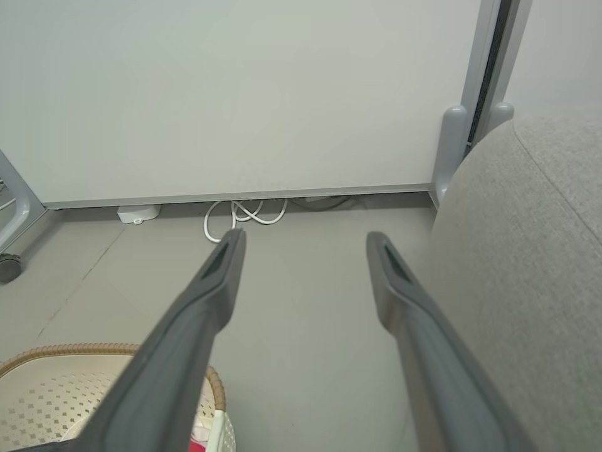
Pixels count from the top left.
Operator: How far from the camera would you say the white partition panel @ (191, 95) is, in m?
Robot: 0.543 m.
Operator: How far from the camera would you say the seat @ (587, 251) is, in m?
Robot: 0.159 m.
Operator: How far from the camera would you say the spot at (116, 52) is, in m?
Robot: 0.501 m.
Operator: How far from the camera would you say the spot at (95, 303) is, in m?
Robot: 0.595 m.
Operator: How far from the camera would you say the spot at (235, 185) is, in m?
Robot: 0.671 m.
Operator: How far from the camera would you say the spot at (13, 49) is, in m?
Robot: 0.505 m.
